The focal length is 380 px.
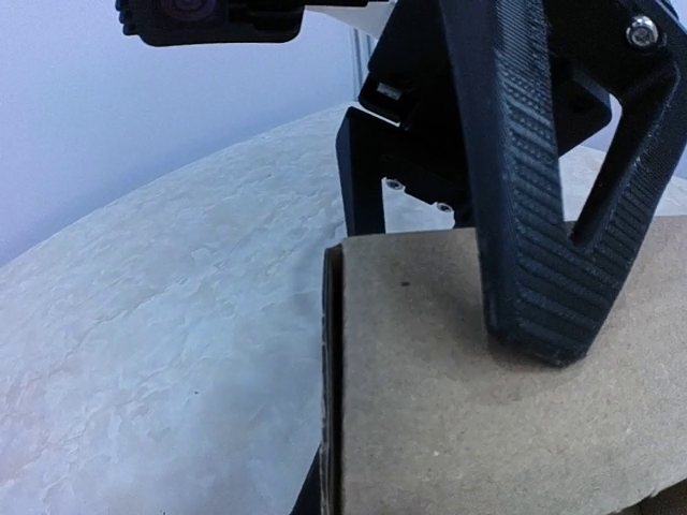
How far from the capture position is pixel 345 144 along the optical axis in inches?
4.80

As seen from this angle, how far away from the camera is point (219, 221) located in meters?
0.300

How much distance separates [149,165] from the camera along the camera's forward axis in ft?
1.355

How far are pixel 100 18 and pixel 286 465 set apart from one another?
1.471 ft

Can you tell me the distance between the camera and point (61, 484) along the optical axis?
4.69 inches

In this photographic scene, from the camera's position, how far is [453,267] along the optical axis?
62mm

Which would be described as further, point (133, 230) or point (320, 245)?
point (133, 230)

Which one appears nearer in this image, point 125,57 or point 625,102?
point 625,102

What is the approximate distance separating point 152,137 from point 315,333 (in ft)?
1.158

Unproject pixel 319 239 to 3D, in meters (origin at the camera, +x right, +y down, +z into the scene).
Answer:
(-0.018, -0.013, 0.263)

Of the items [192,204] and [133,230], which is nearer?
[133,230]

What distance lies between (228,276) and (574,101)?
0.703 feet

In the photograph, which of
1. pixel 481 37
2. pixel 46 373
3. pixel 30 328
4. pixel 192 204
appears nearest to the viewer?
pixel 481 37

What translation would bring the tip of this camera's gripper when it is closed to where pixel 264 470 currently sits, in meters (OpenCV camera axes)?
(-0.033, 0.033, 0.038)

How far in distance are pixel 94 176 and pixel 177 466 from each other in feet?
1.191

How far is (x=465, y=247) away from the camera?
6.5 centimetres

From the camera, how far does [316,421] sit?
0.150 m

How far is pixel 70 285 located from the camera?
24.7 centimetres

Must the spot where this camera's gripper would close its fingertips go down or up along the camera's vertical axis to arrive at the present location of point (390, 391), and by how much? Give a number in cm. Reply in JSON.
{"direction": "up", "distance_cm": 3.3}

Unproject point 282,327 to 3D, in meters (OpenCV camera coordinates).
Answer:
(-0.033, 0.037, 0.198)

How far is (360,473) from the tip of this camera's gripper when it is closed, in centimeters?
6.0

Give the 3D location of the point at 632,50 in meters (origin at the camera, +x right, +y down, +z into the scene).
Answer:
(0.060, -0.043, 0.054)

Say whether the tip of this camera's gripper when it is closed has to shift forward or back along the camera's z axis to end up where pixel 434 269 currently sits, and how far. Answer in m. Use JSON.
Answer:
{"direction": "back", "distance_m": 0.032}

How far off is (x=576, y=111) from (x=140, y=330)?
0.236 meters

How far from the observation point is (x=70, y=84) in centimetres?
30.0

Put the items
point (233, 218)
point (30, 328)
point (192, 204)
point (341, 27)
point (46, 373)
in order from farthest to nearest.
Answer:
1. point (341, 27)
2. point (192, 204)
3. point (233, 218)
4. point (30, 328)
5. point (46, 373)
